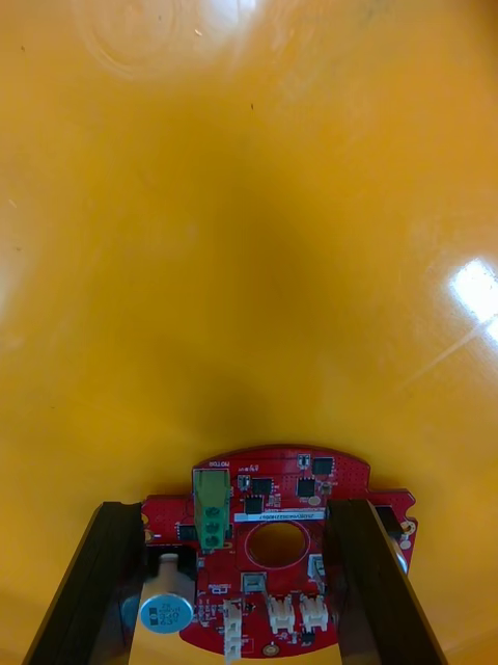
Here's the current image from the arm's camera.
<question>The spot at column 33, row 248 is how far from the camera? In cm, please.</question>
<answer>9.0 cm</answer>
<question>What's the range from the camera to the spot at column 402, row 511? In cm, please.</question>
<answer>12.9 cm</answer>
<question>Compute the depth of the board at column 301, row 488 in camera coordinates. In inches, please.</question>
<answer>4.8 in</answer>
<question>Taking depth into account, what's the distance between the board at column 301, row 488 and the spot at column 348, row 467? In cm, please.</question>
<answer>1.6 cm</answer>
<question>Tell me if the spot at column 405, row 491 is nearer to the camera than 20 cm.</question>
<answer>yes</answer>
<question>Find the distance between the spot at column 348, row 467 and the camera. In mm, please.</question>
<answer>122 mm</answer>
